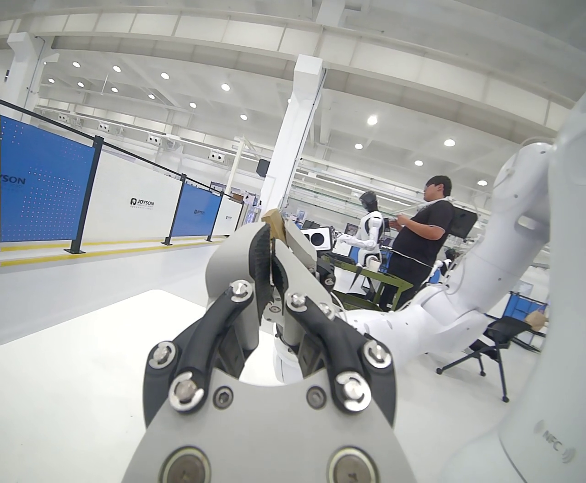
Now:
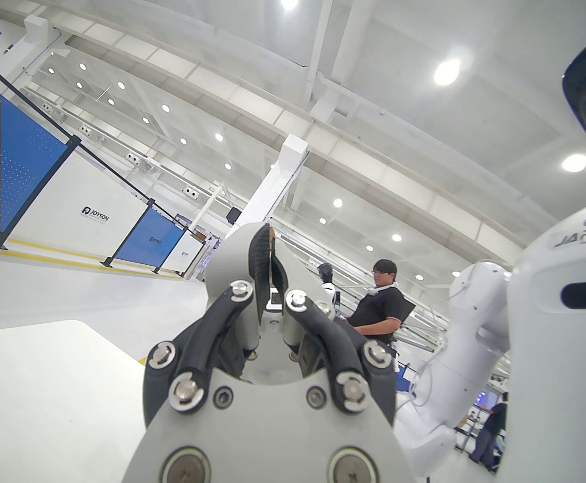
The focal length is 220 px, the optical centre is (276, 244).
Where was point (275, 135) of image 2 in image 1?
[283, 63]
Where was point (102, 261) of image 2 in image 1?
[163, 242]
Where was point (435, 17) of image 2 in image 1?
out of view
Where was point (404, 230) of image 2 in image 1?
[457, 131]
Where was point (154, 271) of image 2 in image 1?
[208, 240]
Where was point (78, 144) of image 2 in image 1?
[102, 143]
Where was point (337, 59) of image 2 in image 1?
out of view
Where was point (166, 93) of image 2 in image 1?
[160, 60]
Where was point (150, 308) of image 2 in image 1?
hidden
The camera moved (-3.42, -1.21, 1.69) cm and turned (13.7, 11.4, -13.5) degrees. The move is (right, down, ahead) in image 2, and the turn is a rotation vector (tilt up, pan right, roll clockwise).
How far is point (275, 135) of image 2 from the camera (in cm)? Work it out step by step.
Same point in image 1: (283, 63)
Lens distortion: too large to triangulate
Estimated depth ≈ 538.2 cm
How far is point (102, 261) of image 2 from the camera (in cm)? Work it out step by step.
Same point in image 1: (163, 242)
Lens distortion: too large to triangulate
Estimated depth ≈ 293.7 cm
